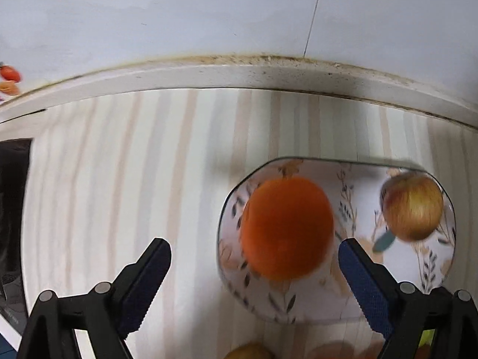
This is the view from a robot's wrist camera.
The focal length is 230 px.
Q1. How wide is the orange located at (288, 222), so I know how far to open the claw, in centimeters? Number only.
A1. 7.1

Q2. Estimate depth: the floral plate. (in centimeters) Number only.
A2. 19.7

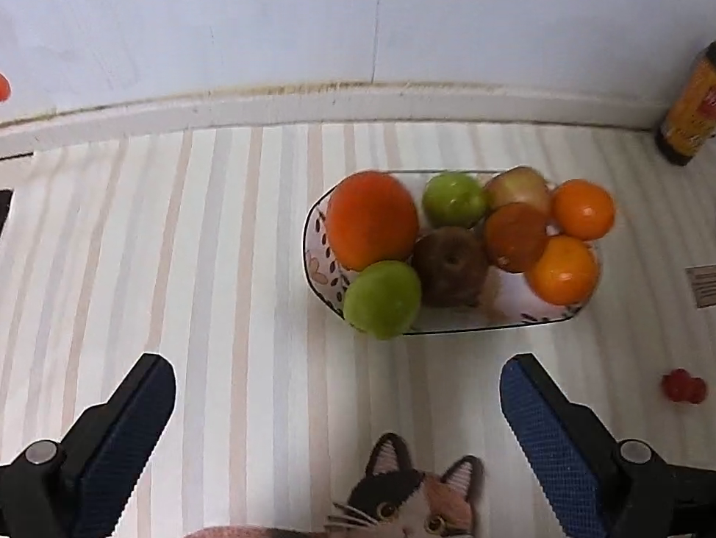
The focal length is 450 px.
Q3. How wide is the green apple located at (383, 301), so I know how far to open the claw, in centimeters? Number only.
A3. 5.2

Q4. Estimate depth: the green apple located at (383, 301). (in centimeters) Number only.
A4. 31.1

